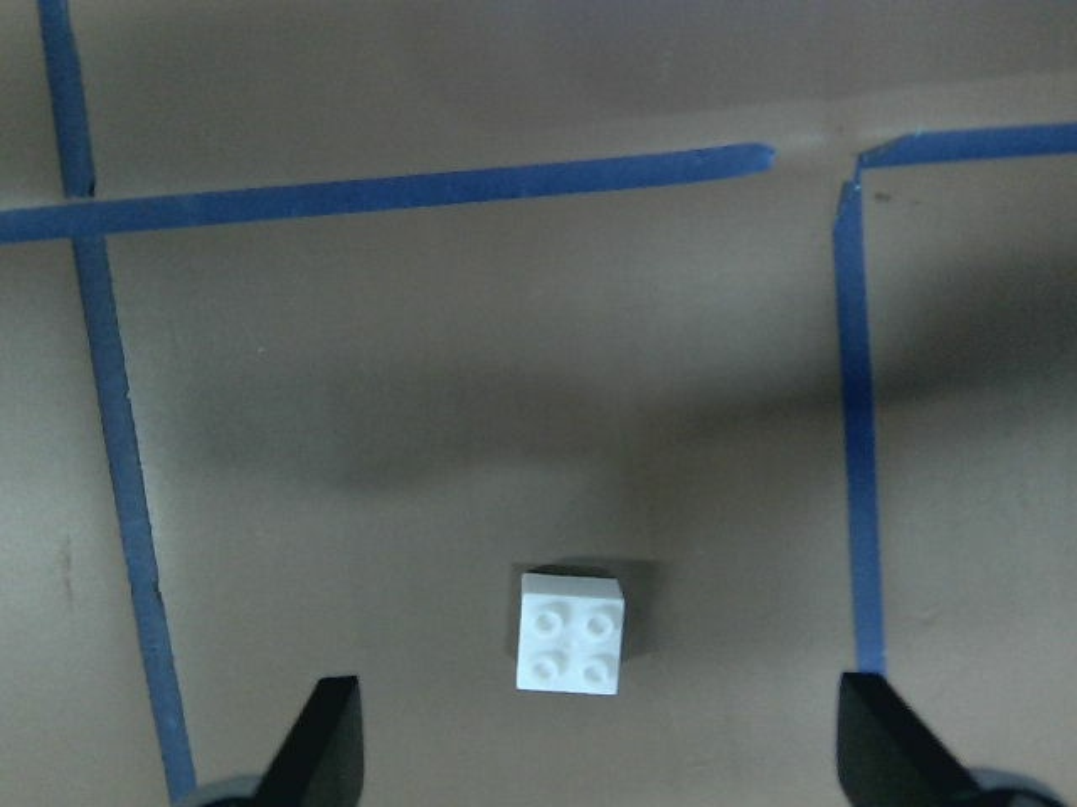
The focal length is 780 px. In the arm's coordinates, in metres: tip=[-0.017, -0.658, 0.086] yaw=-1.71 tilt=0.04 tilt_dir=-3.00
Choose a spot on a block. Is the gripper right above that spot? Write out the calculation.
Block: pixel (569, 614)
Where the gripper would land: (578, 546)
Error right in the picture ≈ -0.004 m
Error up in the picture ≈ -0.017 m
Picture right, in the arm's axes = (cos(yaw), sin(yaw)) = (cos(-1.71), sin(-1.71)) = (-0.139, -0.990)
Picture up, in the arm's axes = (-sin(yaw), cos(yaw)) = (0.990, -0.139)
Move = error right · picture right + error up · picture up = -0.004 · (-0.139, -0.990) + (-0.017) · (0.990, -0.139) = (-0.016, 0.006) m
Goal = tip + move = (-0.017, -0.658) + (-0.016, 0.006) = (-0.033, -0.652) m
Length of the move = √((-0.016)² + 0.006²) = 0.017 m
Lined up (within 0.02 m)? 0.017 < 0.02, so yes
